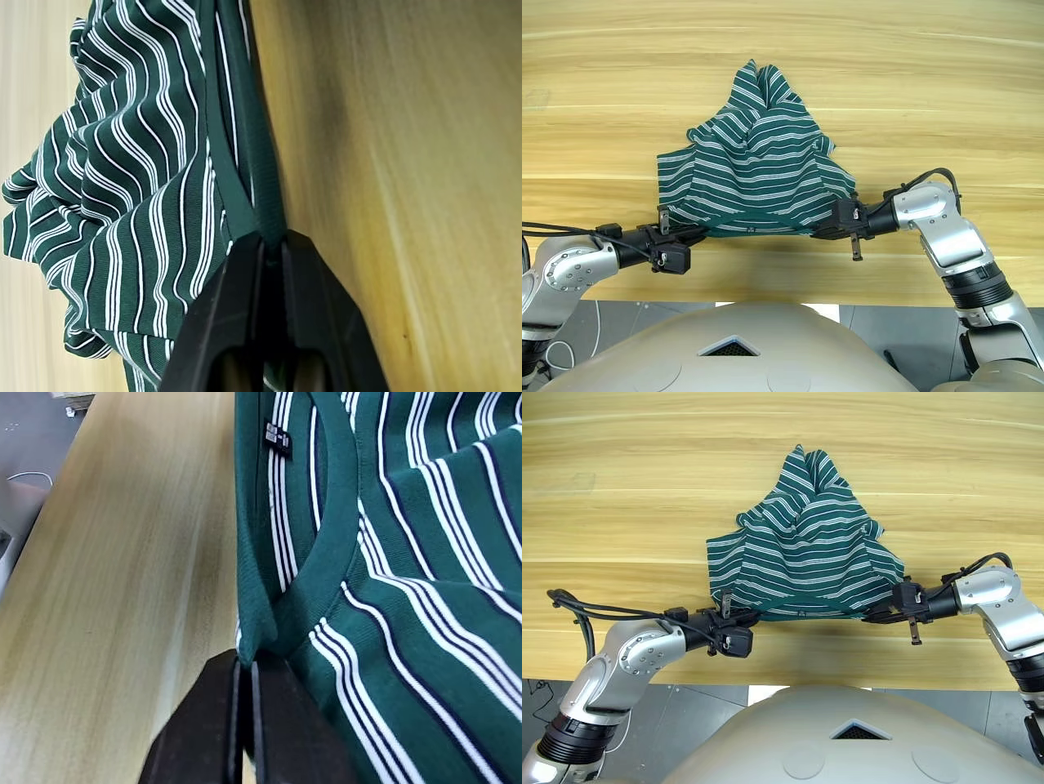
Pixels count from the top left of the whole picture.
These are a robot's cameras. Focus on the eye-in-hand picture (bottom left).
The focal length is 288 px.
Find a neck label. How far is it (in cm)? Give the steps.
Position in the image: (278, 435)
Endpoints: (263, 430), (290, 447)
Apparent size = sqrt((290 - 263)^2 + (447 - 430)^2) = 32 px
Physical size: about 1.6 cm
Depth = focal length * physical size / apparent size = 288 * 1.6 / 32 = 14.4 cm
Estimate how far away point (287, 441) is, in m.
0.15
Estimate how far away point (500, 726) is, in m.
0.09
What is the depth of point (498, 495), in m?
0.12
